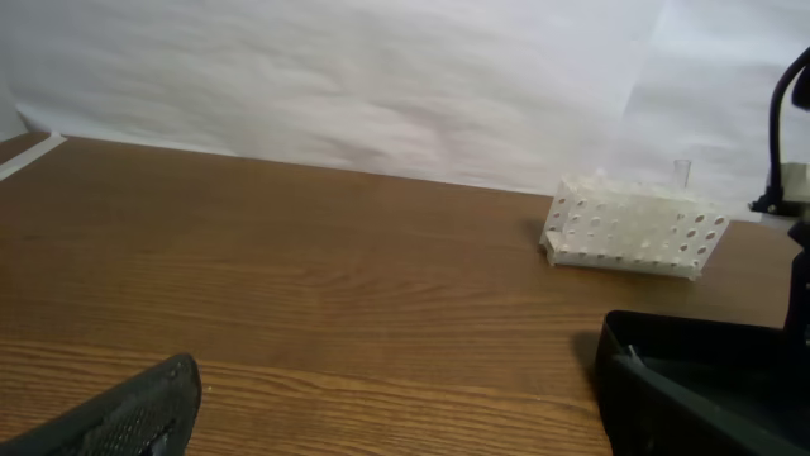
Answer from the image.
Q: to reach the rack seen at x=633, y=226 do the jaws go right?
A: Yes.
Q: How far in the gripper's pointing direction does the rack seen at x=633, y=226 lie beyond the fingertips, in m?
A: Roughly 0.351 meters.
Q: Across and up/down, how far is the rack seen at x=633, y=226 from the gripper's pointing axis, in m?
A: Right by 0.240 meters / down by 0.124 meters.
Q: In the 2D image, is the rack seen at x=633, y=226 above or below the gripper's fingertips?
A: Above.
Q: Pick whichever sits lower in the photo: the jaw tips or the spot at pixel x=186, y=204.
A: The jaw tips.
